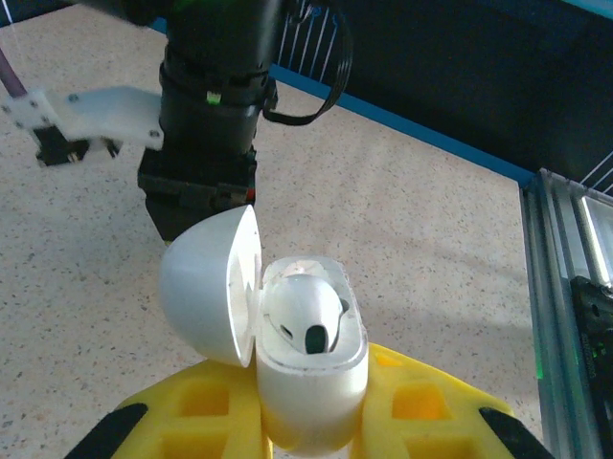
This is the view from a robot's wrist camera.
Measure how far the spot at pixel (230, 217) and the case lid seen at (206, 287) are from each other. -> 0.9 in
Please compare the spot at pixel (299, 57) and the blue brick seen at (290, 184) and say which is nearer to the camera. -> I don't see the blue brick anywhere in the frame.
